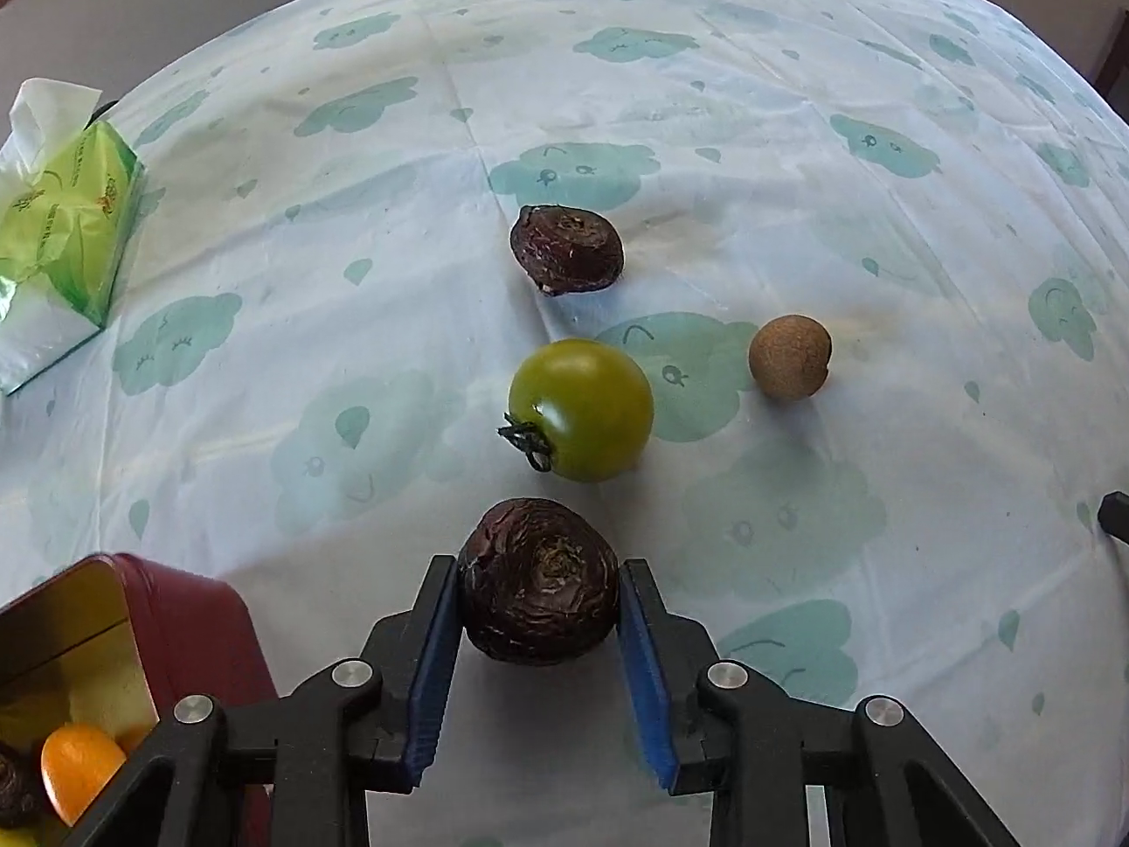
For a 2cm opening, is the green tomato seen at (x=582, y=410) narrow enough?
No.

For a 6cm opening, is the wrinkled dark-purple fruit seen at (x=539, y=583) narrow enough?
Yes.

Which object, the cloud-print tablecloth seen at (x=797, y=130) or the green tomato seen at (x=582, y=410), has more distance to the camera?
The cloud-print tablecloth.

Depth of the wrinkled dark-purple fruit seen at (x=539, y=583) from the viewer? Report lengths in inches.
About 4.1in.

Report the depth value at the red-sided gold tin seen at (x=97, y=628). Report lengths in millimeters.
About 129mm.

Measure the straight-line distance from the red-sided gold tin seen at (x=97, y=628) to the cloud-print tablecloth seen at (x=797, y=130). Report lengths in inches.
About 13.8in.

